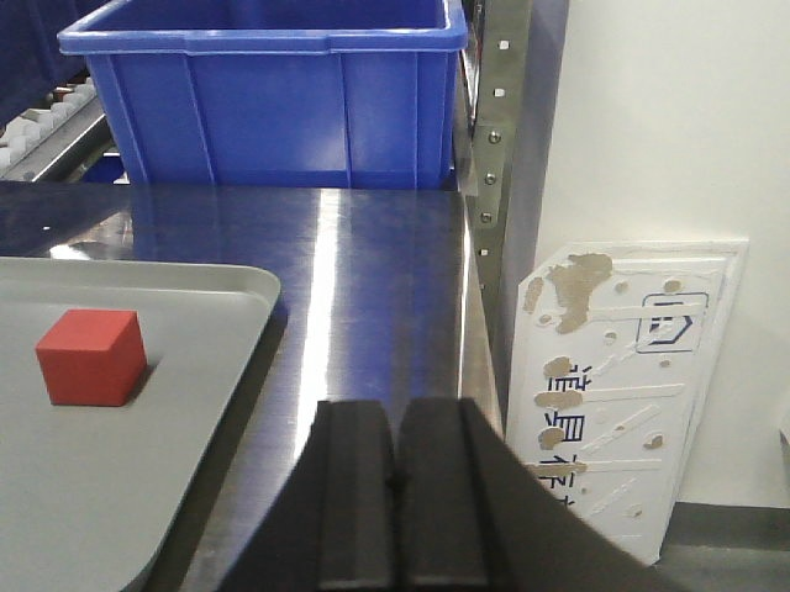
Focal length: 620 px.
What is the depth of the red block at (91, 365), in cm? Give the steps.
True size ~ 4.9 cm
Opposite edges: (91, 310), (91, 405)
Apparent size = 405 - 310 = 95 px
Depth = focal length * true size / apparent size = 620 * 4.9 / 95 = 32.0 cm
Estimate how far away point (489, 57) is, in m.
0.65
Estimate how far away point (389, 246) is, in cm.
48.1
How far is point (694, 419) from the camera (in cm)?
96.9
